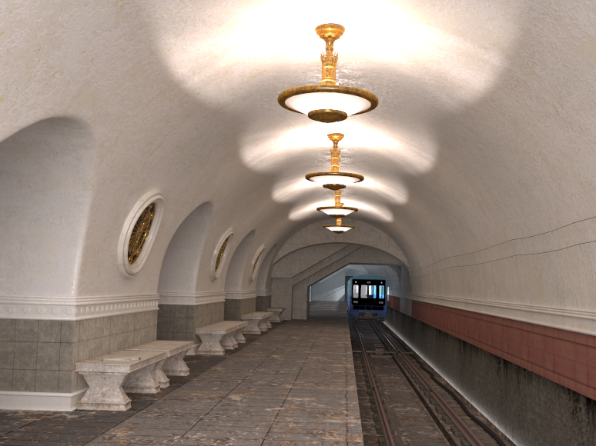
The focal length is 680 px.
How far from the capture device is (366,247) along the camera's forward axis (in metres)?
28.3

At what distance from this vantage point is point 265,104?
9.27 m

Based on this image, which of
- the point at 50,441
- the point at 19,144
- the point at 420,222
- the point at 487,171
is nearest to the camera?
the point at 50,441

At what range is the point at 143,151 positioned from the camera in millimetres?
7975

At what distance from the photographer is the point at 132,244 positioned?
915 cm

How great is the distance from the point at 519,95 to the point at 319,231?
1947 centimetres

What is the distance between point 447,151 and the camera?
1018cm

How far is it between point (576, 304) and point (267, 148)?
592 cm

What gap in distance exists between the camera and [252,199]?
49.0 feet

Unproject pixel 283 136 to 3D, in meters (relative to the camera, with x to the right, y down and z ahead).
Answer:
(-0.23, -1.42, 11.31)

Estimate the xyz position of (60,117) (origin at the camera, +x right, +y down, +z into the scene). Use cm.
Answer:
(-203, -90, 597)

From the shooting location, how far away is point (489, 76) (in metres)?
6.79

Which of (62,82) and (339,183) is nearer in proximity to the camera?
(62,82)

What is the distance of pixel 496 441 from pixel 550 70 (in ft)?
23.1

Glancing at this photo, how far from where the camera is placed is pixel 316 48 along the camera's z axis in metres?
7.48

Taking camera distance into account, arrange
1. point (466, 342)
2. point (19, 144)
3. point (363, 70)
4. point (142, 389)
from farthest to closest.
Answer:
point (466, 342), point (142, 389), point (363, 70), point (19, 144)

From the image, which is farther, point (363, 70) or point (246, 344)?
point (246, 344)

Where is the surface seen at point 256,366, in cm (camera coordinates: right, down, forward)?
(-72, 248, 1174)

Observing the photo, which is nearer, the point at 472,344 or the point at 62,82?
the point at 62,82

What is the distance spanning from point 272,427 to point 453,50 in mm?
4131

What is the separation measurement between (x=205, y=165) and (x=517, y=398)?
604 cm

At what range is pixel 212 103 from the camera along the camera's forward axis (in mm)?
8315

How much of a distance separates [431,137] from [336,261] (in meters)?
18.0
